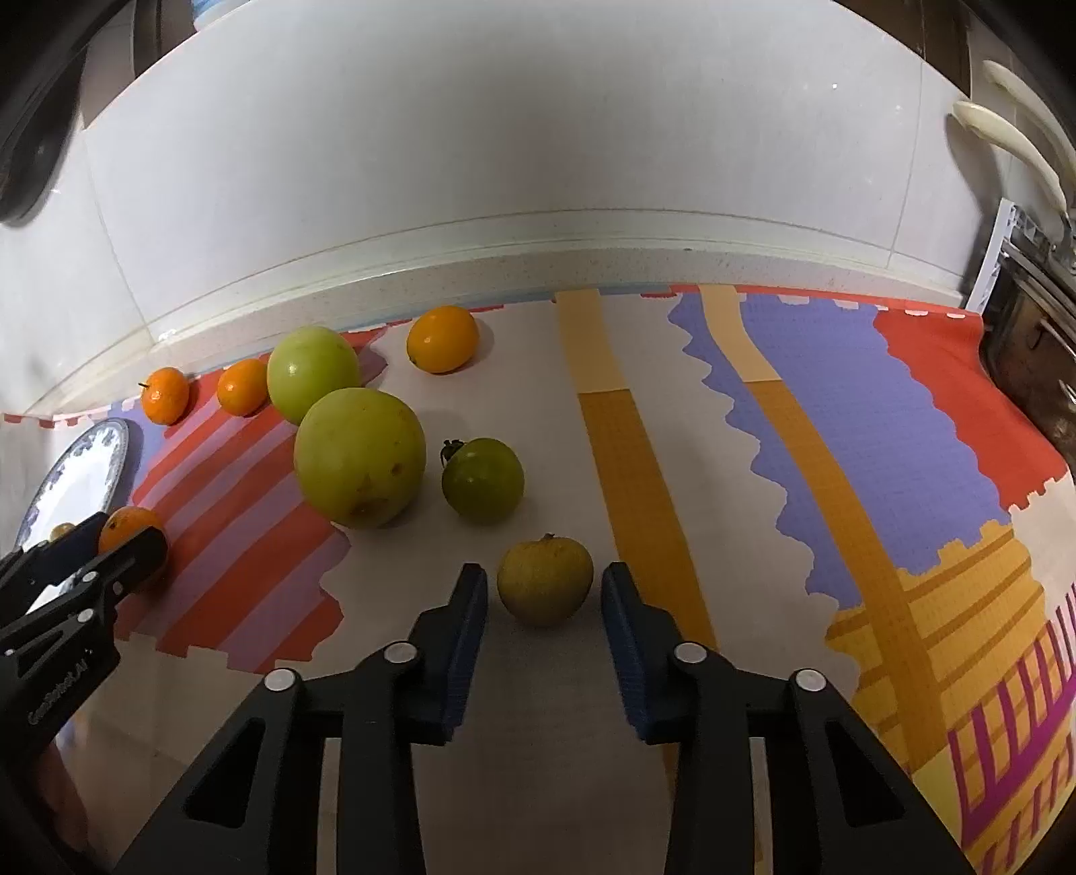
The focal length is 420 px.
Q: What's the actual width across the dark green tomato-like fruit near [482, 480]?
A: Just about 2.8 cm.
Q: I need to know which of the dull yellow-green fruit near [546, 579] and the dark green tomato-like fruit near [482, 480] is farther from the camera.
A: The dark green tomato-like fruit lies farther out.
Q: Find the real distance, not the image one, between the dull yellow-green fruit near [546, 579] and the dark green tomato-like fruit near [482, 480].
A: About 4.2 cm apart.
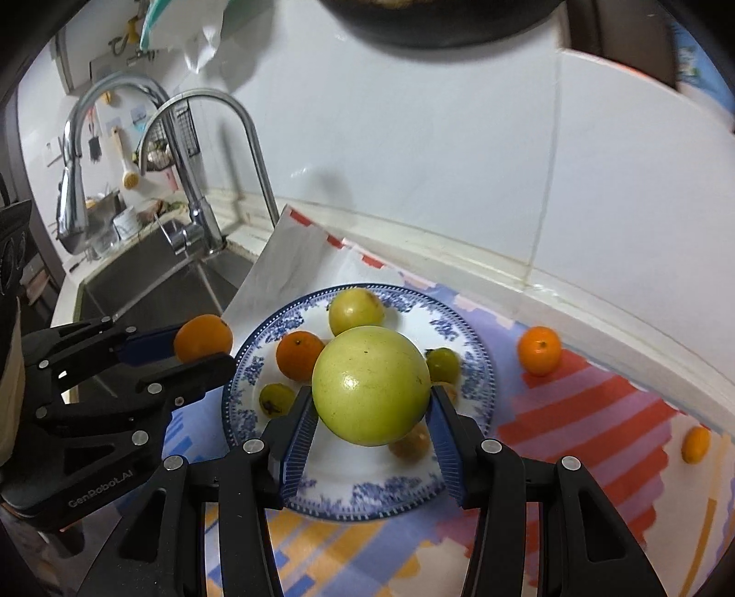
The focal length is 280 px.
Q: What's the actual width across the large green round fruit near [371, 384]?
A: Just about 4.7 cm.
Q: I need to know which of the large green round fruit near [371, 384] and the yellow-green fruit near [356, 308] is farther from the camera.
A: The yellow-green fruit lies farther out.
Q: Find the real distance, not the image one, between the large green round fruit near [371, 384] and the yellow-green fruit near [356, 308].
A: About 13.2 cm apart.
